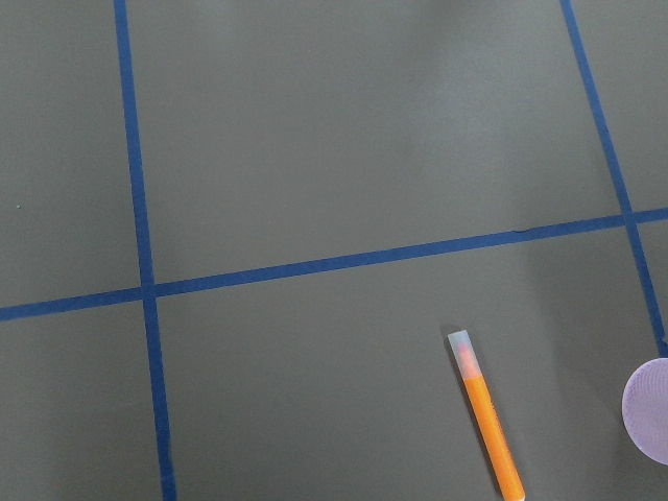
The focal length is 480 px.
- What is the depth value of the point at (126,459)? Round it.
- 36 cm
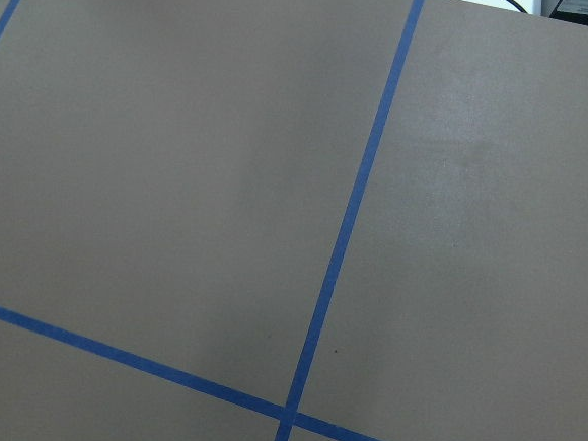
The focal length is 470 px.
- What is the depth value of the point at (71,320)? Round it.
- 40 cm
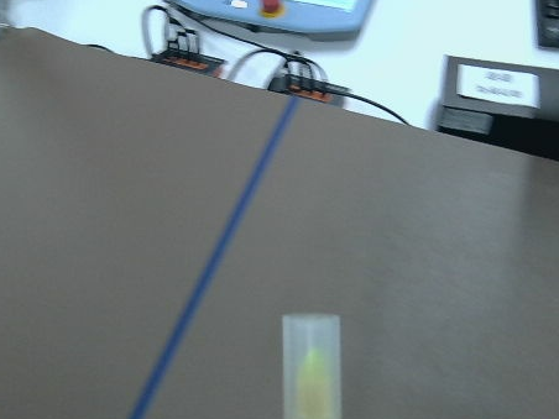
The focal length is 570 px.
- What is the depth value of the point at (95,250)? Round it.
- 50 cm
